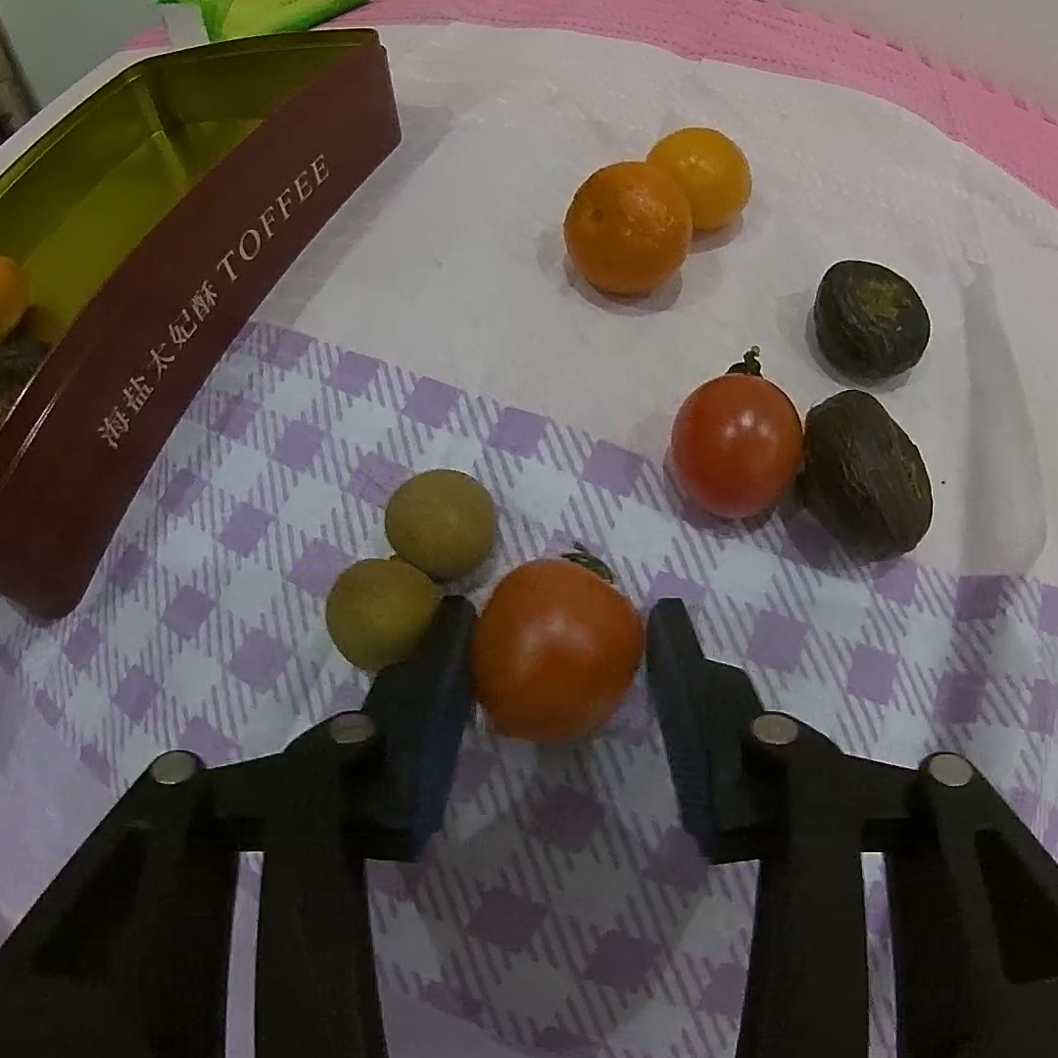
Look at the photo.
the red tomato grip opening ... 1.2in
distance from the dark wrinkled fruit at pixel column 866, row 473 to the maroon tin at pixel column 205, row 305 ... 7.0in
the red tomato z distance from camera ... 3.8in
closer one (the maroon tin, the dark wrinkled fruit) ... the dark wrinkled fruit
